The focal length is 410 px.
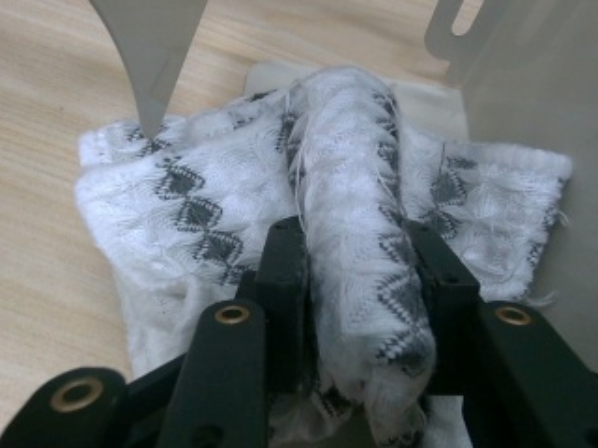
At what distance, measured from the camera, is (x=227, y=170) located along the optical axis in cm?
10.9

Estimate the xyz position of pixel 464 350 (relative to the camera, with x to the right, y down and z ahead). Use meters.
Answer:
(0.030, 0.023, 0.073)

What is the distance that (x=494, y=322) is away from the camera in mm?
67

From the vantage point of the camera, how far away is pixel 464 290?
0.239ft

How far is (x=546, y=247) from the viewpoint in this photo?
0.11m

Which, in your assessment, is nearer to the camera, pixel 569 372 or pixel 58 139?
pixel 569 372

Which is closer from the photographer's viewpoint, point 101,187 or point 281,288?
point 281,288

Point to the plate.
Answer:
(570, 140)

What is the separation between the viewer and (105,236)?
9.5cm

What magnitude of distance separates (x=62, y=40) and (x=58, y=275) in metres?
0.10

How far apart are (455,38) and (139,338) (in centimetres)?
17.7

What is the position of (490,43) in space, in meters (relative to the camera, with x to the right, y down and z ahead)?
(0.083, -0.078, 0.172)

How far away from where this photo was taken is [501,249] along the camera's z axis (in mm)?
106

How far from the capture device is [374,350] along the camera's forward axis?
2.65 inches

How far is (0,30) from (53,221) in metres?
0.09

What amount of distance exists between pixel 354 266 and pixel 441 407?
34 mm

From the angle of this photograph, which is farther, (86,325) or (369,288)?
(86,325)

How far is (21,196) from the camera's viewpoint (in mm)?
121
